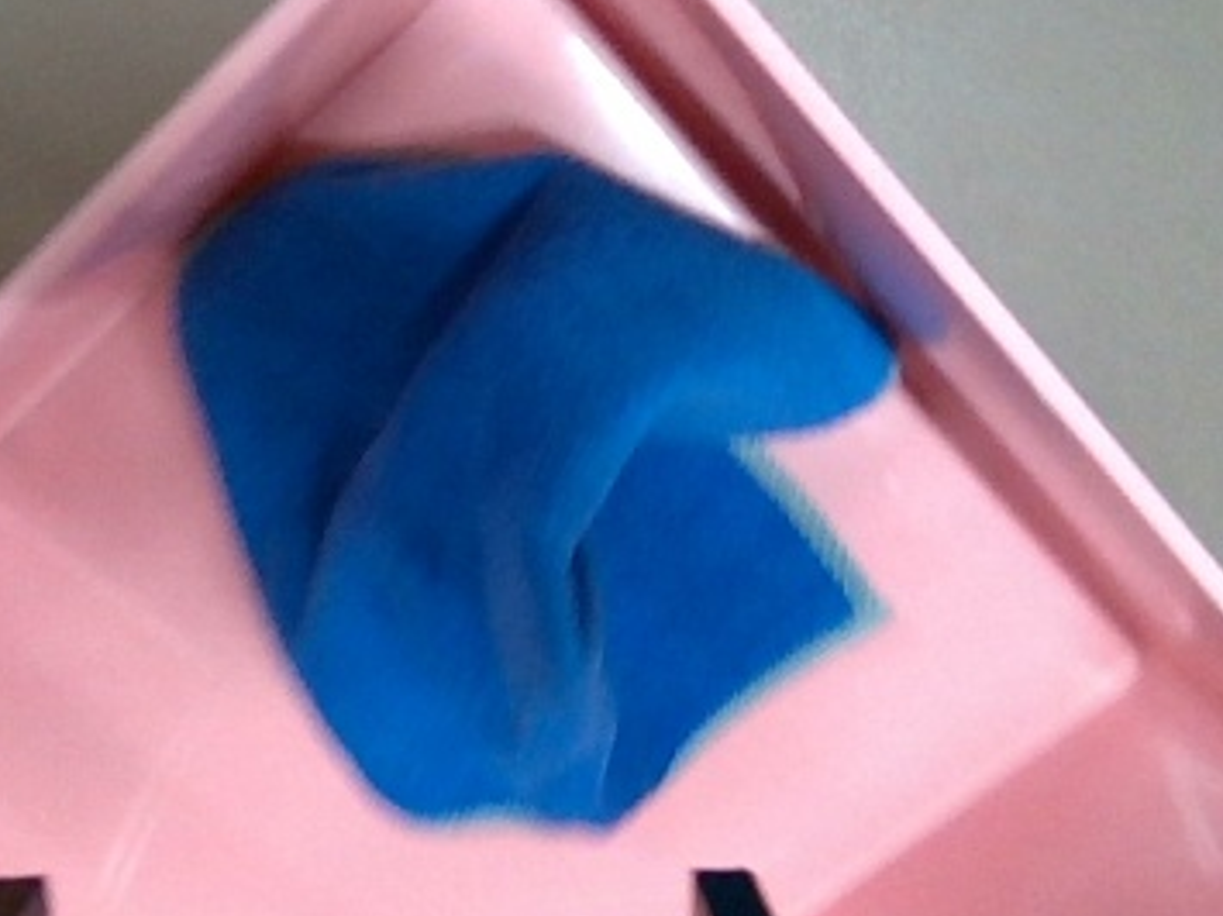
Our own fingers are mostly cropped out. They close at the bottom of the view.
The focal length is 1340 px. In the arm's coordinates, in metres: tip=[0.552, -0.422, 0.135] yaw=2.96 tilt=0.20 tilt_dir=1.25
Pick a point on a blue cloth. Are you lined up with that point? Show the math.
Blue cloth: pixel (490, 383)
Going straight down, the gripper lands at: (415, 576)
Offset right in the image ~ 0.015 m
Offset up in the image ~ 0.041 m
Image right, in the arm's axes = (cos(yaw), sin(yaw)) = (cos(2.96), sin(2.96)) = (-0.984, 0.181)
Image up, in the arm's axes = (-sin(yaw), cos(yaw)) = (-0.181, -0.984)
Move = offset right * image right + offset up * image up = 0.015 * (-0.984, 0.181) + 0.041 * (-0.181, -0.984) = (-0.022, -0.038) m
New position = tip + move = (0.552, -0.422) + (-0.022, -0.038) = (0.530, -0.460) m
Distance to move = sqrt((-0.022)**2 + (-0.038)**2) = 0.044 m
Lined up (within 0.02 m)? 0.044 >= 0.02, so no
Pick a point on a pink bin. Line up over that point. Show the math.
Pink bin: pixel (1062, 824)
Going straight down, the gripper lands at: (415, 576)
Offset right in the image ~ 0.142 m
Offset up in the image ~ -0.069 m
Image right, in the arm's axes = (cos(yaw), sin(yaw)) = (cos(2.96), sin(2.96)) = (-0.984, 0.181)
Image up, in the arm's axes = (-sin(yaw), cos(yaw)) = (-0.181, -0.984)
Move = offset right * image right + offset up * image up = 0.142 * (-0.984, 0.181) + (-0.069) * (-0.181, -0.984) = (-0.127, 0.094) m
New position = tip + move = (0.552, -0.422) + (-0.127, 0.094) = (0.425, -0.328) m
Distance to move = sqrt((-0.127)**2 + 0.094**2) = 0.158 m
Lined up before moving (within 0.02 m)? 0.158 >= 0.02, so no
